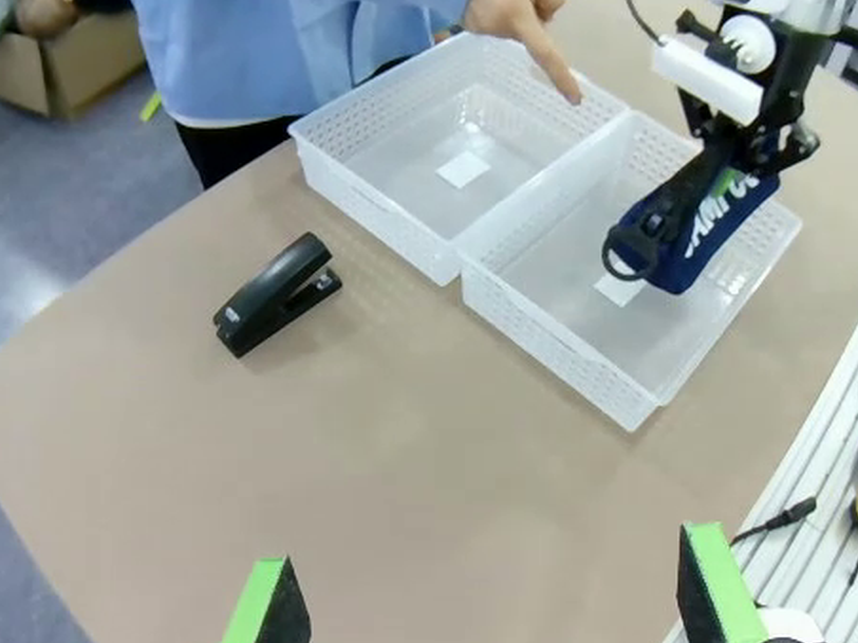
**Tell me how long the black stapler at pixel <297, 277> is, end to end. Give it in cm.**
Roughly 11.6 cm

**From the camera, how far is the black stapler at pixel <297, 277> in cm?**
Roughly 56.5 cm

